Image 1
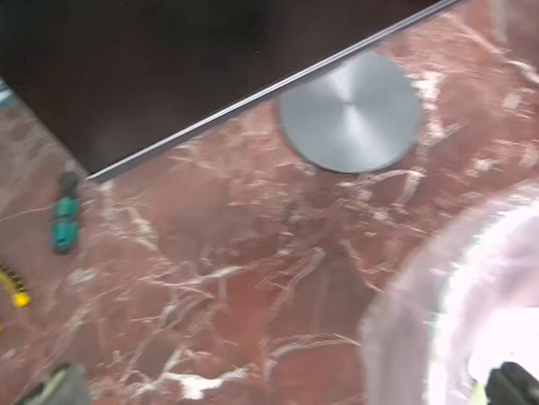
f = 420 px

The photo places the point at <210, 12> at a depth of 275 mm.
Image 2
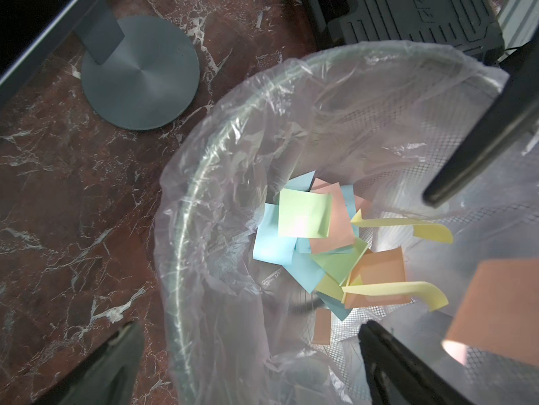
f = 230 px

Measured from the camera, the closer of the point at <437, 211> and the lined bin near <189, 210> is the lined bin near <189, 210>.
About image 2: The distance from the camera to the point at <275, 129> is 135 mm.
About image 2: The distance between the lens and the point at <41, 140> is 344 mm.
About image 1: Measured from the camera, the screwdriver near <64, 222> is 524 mm away.
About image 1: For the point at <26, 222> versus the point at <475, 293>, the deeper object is the point at <26, 222>.
